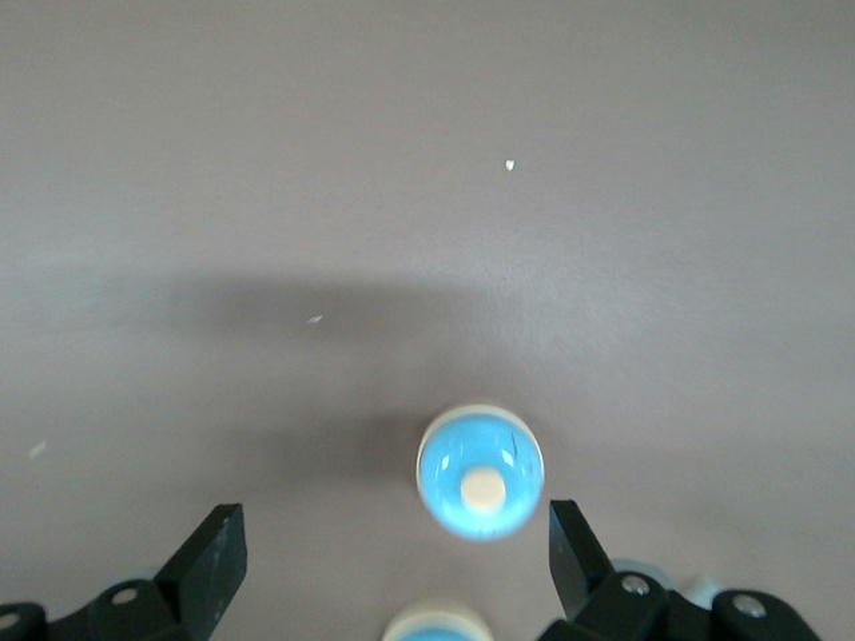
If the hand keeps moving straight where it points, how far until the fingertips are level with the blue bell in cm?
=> 6.5cm.
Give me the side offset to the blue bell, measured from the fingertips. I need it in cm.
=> Should be 3.4cm right.
